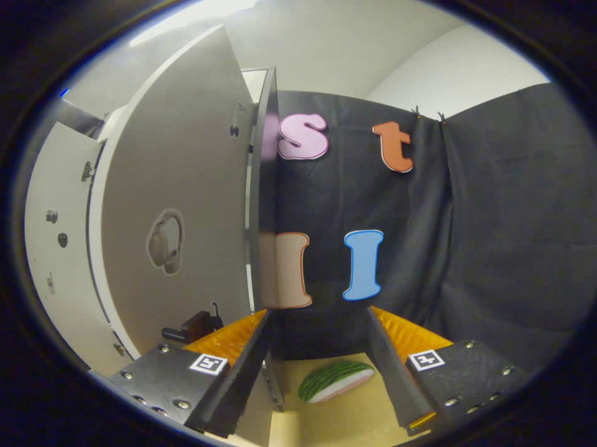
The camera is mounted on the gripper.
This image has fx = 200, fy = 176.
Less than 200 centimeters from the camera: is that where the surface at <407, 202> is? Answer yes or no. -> Yes.
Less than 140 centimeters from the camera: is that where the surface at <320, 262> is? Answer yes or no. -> Yes.
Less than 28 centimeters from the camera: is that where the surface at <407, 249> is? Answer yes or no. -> No.
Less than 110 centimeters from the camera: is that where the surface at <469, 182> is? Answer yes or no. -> Yes.
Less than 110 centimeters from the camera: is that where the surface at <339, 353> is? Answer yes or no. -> Yes.
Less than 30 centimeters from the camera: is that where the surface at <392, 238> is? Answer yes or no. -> No.
